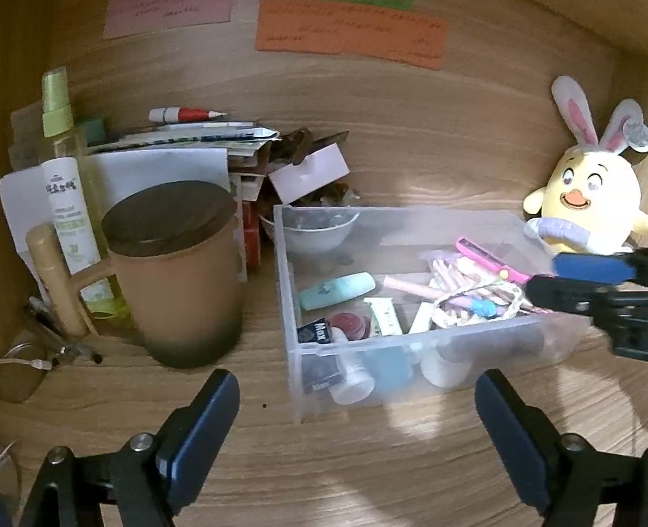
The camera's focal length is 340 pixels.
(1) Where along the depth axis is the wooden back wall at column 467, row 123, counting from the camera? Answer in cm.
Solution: Approximately 37.3 cm.
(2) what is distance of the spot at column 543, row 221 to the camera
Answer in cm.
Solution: Roughly 36.8 cm.
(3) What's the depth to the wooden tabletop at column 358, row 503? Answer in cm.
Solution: 15.7 cm or so.
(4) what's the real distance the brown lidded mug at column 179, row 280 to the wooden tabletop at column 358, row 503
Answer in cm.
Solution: It's about 16.8 cm.
